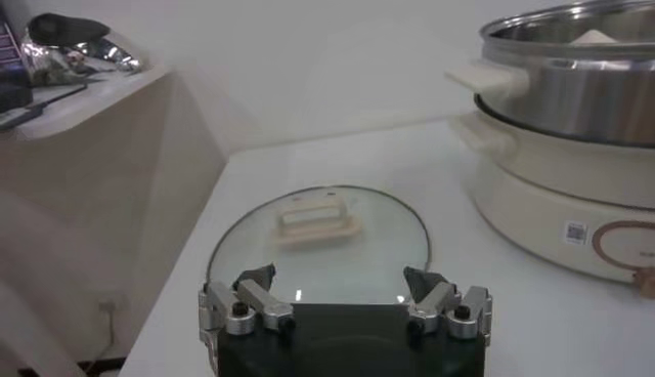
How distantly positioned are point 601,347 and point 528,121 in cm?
20.1

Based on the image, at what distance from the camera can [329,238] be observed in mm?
450

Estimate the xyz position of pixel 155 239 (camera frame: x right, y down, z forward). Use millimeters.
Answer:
(-458, 130, 882)

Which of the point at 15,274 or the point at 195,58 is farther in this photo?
the point at 15,274

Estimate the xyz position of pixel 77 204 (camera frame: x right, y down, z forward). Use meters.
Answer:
(-0.625, 0.036, 0.828)

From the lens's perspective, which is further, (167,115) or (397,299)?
(167,115)

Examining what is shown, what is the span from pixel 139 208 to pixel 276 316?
819 millimetres

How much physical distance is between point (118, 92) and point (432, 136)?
0.540m

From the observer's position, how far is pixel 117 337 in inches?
42.88

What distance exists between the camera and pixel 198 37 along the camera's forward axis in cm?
63.7

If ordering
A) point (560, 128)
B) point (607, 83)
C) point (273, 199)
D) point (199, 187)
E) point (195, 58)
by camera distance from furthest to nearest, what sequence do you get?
1. point (199, 187)
2. point (195, 58)
3. point (273, 199)
4. point (560, 128)
5. point (607, 83)

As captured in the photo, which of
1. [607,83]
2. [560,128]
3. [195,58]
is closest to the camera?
[607,83]

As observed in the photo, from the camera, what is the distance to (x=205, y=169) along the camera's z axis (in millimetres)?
779

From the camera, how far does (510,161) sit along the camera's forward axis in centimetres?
34.1

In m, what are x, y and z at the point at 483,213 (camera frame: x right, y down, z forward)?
(0.196, 0.030, 0.424)

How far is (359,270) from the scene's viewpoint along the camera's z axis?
0.394 meters

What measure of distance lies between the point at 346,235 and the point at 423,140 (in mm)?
323

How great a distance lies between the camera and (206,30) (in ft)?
2.071

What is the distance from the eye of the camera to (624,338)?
28.2 centimetres

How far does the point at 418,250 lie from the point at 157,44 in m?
0.611

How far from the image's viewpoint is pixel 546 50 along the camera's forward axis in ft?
0.870

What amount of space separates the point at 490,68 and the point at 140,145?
0.719 metres

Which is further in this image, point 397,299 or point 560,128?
point 397,299
